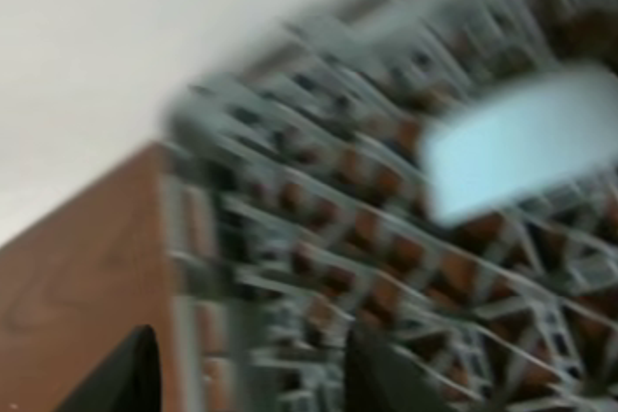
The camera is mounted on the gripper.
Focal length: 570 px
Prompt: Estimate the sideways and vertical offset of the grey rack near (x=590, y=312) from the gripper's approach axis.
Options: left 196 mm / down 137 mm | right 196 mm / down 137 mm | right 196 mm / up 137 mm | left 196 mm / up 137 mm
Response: right 196 mm / down 137 mm

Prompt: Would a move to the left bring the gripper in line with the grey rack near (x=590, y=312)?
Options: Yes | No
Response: No

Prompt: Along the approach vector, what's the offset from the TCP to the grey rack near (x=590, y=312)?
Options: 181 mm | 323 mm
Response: 181 mm

